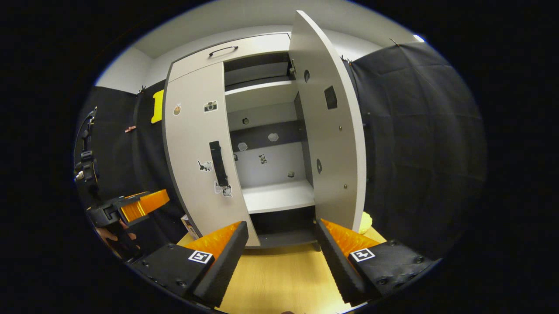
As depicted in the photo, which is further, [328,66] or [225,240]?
[328,66]

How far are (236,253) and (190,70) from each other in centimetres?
53.0

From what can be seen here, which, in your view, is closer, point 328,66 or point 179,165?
point 328,66

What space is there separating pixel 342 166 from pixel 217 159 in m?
0.31

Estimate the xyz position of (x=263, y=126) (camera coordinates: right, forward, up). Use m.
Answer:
(-0.077, 0.634, 0.179)

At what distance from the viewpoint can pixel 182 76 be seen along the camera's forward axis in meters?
0.28

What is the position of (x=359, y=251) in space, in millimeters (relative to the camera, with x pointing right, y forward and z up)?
(54, 64, -71)

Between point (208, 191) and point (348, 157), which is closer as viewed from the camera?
point (348, 157)

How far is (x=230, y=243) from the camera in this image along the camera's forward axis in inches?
3.74

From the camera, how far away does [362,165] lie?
16.8cm

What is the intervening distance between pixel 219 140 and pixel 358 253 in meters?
0.40

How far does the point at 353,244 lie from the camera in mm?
82

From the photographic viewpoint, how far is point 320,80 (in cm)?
21.1

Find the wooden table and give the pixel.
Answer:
(279, 279)

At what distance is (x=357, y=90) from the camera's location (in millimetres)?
757

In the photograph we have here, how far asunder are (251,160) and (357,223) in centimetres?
55.2

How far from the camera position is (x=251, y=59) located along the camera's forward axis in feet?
1.15

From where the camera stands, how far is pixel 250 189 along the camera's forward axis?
0.63m
